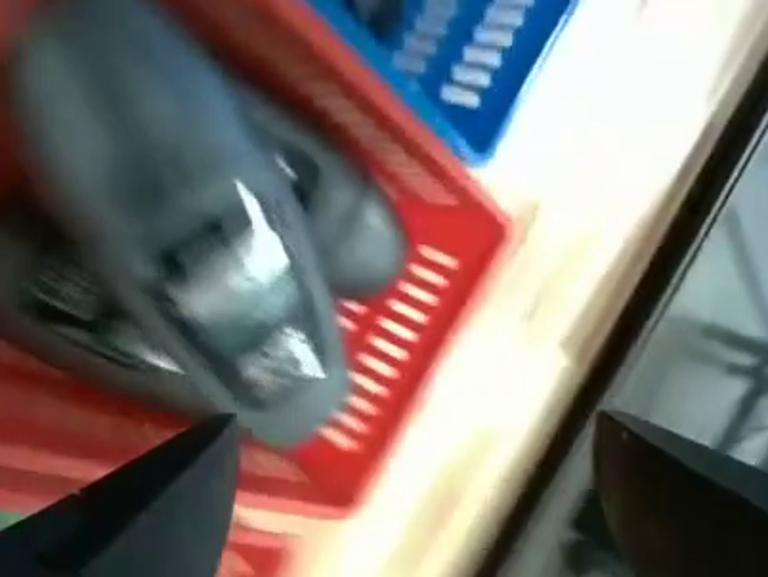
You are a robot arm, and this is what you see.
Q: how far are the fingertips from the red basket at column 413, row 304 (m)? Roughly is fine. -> ~0.11 m.
